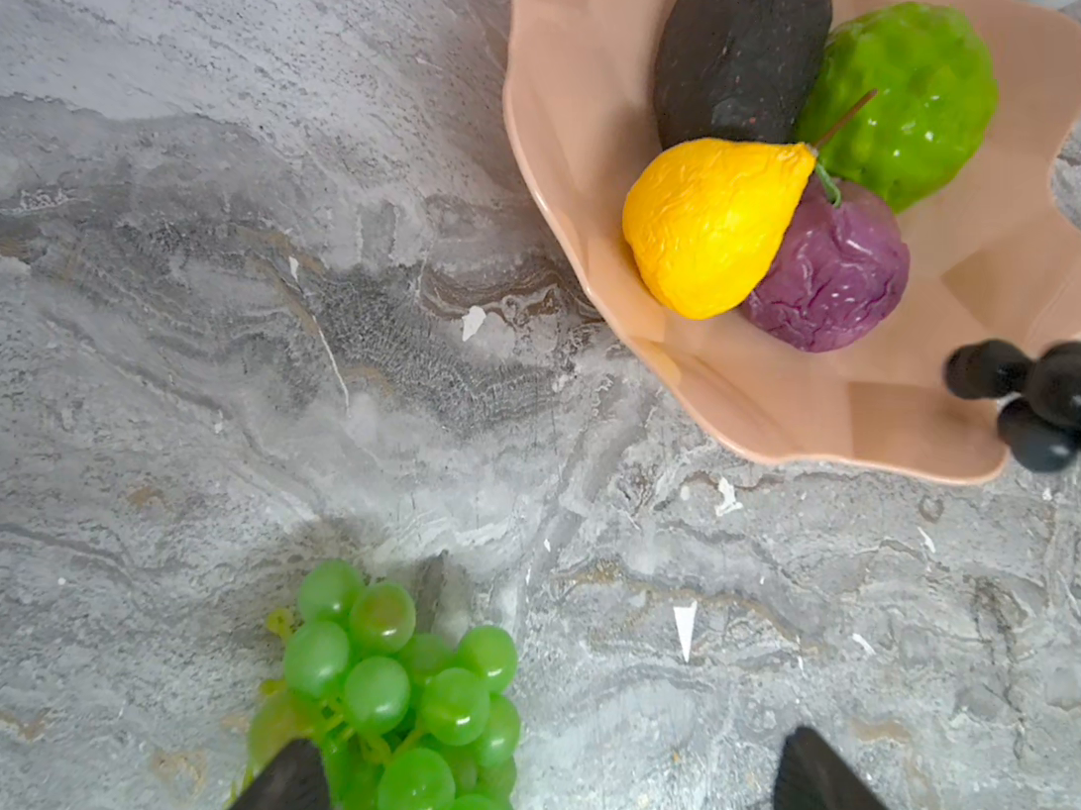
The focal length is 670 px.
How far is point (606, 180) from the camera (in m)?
0.241
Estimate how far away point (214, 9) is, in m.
0.227
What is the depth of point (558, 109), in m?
0.222
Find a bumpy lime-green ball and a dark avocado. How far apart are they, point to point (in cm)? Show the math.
Bumpy lime-green ball: at (916, 52), depth ≈ 22.6 cm
Dark avocado: at (750, 19), depth ≈ 22.6 cm
Gap in the image plane ≈ 5.7 cm
Depth gap = 22.6 - 22.6 = 0.0 cm
Distance = √(gap in the image plane² + depth gap²) = √(5.7² + 0.0²) = 5.7 cm
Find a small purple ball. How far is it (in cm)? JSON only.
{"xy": [829, 287], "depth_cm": 22.8}
